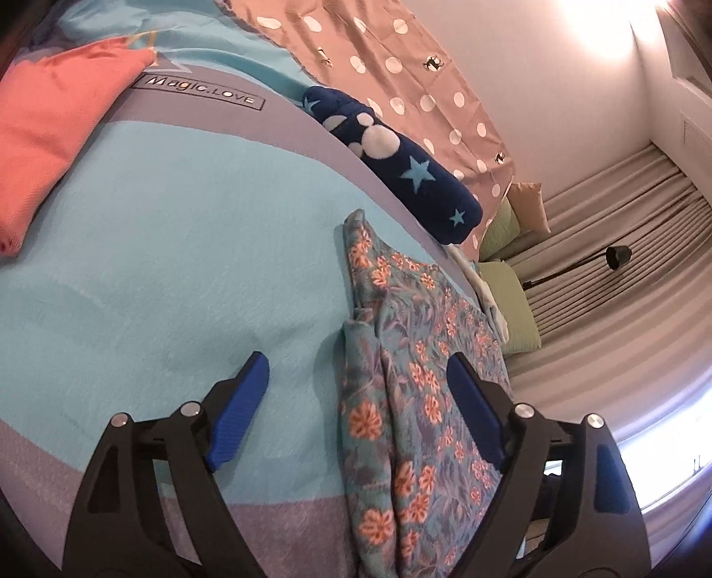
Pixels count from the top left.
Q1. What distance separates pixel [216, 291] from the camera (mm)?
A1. It's roughly 123 millimetres from the lens.

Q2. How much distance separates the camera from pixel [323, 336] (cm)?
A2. That's 14 centimetres.

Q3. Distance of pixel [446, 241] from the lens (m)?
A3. Approximately 0.46 metres.

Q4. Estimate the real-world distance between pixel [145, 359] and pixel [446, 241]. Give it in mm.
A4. About 455 millimetres.

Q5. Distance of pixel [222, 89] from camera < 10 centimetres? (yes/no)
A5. no

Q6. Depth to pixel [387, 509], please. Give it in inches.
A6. About 4 inches from the camera.

